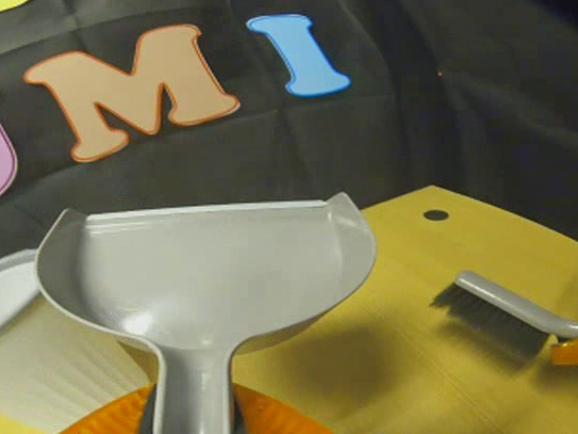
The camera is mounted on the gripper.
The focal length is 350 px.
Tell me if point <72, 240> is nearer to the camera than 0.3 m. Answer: yes
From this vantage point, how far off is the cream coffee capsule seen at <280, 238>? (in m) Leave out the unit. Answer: cream coffee capsule not visible
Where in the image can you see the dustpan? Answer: <202, 271>
